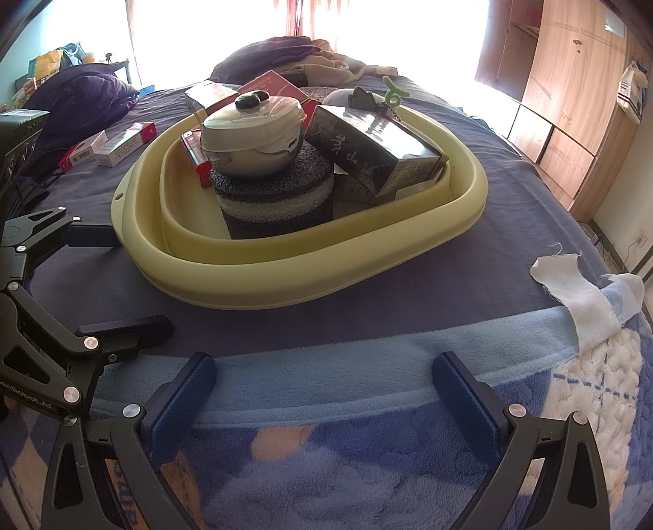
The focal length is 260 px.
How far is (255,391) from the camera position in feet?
0.334

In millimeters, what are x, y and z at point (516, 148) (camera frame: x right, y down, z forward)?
(1221, -770, 1258)

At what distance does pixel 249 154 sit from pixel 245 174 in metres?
0.014

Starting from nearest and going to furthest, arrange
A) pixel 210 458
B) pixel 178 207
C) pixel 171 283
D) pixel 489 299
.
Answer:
1. pixel 210 458
2. pixel 171 283
3. pixel 489 299
4. pixel 178 207

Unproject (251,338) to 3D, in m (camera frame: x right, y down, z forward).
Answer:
(-0.037, 0.036, 0.122)

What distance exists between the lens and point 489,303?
5.22 inches

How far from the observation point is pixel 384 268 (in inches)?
4.62

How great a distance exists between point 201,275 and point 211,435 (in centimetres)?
6.9

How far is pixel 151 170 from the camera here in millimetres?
171

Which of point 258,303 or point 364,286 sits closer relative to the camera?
point 258,303

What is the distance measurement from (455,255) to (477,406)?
0.107 m

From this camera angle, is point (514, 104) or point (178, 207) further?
point (514, 104)

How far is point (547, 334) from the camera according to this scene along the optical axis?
0.358 ft

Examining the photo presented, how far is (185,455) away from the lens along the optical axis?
3.06 inches

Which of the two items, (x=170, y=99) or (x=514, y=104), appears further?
(x=514, y=104)

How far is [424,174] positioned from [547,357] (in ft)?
0.412

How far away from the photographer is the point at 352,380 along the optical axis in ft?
0.348

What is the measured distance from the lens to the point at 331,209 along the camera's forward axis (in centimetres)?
14.6

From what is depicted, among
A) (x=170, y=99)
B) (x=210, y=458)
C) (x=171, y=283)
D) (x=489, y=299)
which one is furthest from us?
(x=170, y=99)

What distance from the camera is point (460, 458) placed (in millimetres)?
77

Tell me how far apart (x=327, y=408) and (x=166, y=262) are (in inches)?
3.79

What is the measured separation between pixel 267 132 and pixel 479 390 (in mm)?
130

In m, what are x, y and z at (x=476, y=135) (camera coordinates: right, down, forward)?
(0.208, -0.184, 0.295)
